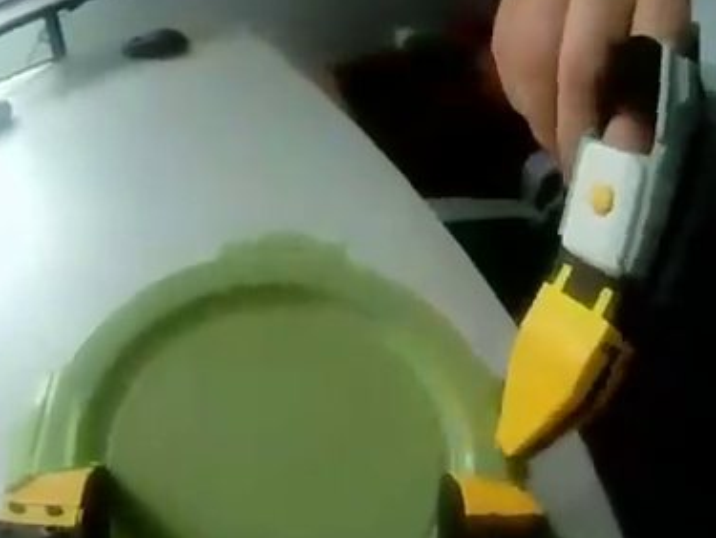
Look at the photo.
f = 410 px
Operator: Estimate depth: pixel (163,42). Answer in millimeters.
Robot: 475 mm
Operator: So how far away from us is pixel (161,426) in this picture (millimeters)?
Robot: 117 mm
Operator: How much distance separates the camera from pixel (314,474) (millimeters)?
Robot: 119 mm
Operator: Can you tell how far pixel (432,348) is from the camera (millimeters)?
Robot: 153 mm
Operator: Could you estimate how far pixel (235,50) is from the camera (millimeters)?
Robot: 509 mm
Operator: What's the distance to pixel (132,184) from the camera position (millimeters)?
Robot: 290 mm
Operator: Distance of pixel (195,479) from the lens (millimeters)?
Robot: 109 mm
